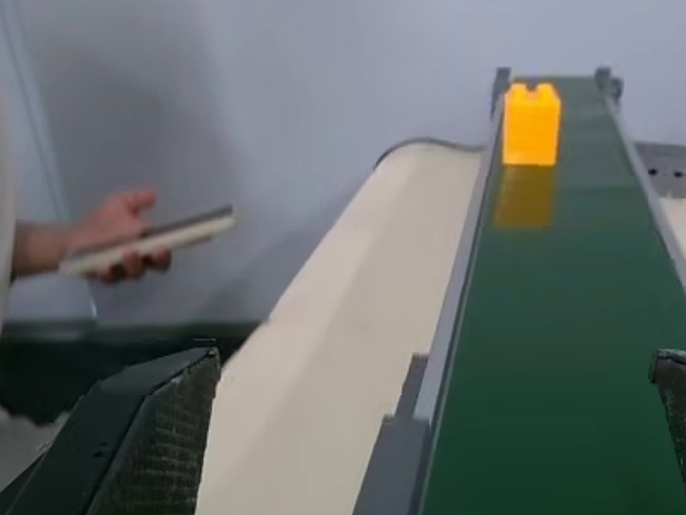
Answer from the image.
> distance from camera to the surface at (293, 408) (cm)?
31.5 centimeters
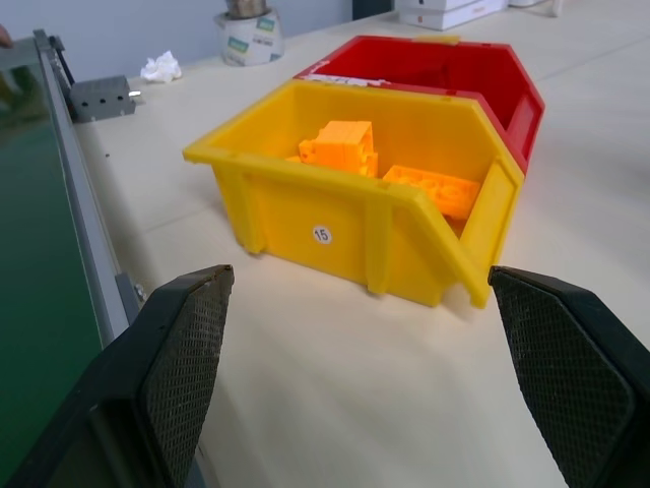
> distance from camera to the surface at (199, 387) (cm)?
7.7 centimeters
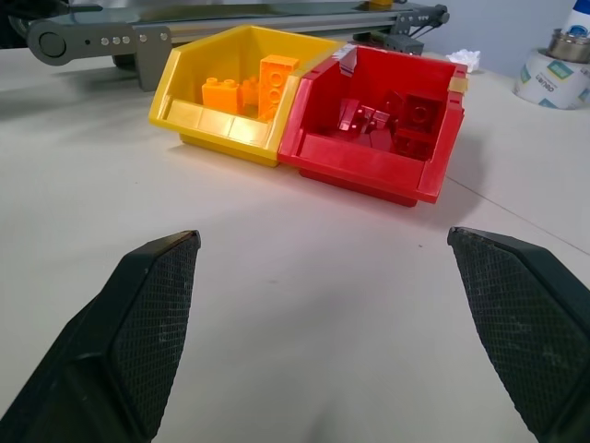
> distance from camera to the surface at (337, 404) (cm)?
15.4 centimeters
